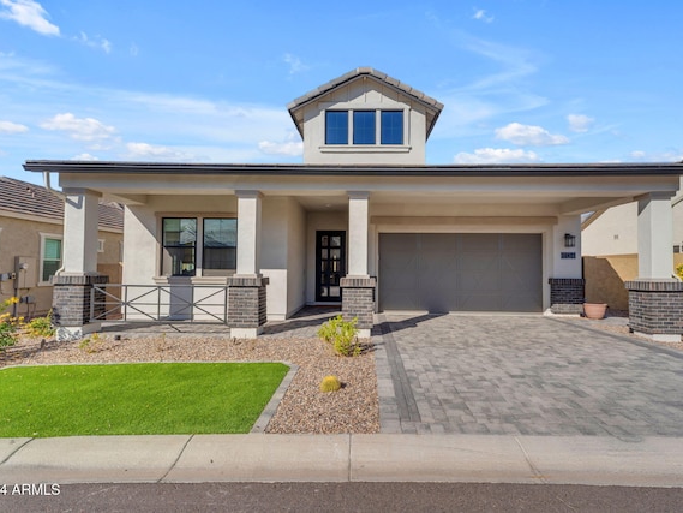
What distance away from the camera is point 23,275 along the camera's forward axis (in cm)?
1110

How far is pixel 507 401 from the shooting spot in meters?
4.65

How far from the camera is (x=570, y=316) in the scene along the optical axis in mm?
11411

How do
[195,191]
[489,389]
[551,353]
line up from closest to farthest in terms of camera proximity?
[489,389] → [551,353] → [195,191]

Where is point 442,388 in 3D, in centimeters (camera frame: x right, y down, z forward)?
(143, 186, 518)

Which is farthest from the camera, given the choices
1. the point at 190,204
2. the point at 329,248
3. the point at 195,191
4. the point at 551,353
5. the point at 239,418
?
the point at 329,248

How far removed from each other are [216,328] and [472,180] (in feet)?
23.9

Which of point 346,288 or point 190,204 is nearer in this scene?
point 346,288

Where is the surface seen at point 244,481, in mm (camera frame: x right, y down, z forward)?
(-827, 1923, 3223)

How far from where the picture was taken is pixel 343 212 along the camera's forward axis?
1370 centimetres

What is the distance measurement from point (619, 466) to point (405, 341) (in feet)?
16.6

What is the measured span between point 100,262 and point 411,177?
11872 millimetres

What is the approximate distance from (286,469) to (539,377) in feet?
13.8

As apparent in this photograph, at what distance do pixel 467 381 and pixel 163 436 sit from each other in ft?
13.2

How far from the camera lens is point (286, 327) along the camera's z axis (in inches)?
382

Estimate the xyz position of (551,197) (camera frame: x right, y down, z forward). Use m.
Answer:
(5.44, -1.52, 9.35)

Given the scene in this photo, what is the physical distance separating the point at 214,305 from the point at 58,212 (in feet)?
22.9

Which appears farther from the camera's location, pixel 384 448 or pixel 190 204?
pixel 190 204

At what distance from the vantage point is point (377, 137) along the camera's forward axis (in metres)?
11.3

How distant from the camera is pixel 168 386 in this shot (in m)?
5.39

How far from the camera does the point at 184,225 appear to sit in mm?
11149

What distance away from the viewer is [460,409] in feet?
14.6

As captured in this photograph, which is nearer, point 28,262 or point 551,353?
point 551,353
